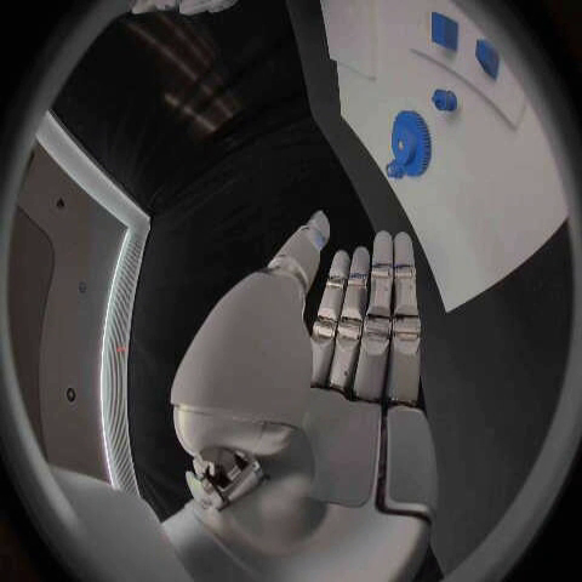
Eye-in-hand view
i need the depth for the spot at (406,142)
Measure in mm.
About 121 millimetres.
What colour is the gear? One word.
Blue
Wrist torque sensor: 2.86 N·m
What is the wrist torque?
2.86 N·m
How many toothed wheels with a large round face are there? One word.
One
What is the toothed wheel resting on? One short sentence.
The toothed wheel is on a white surface.
